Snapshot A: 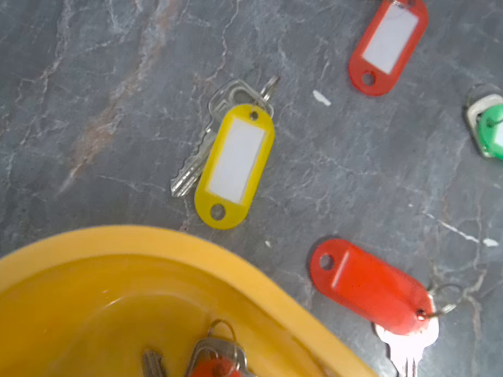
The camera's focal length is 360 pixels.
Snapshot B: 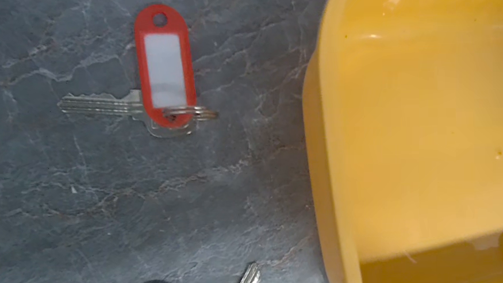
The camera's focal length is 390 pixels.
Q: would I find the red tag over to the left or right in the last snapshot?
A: left
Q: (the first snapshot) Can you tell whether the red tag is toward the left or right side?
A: right
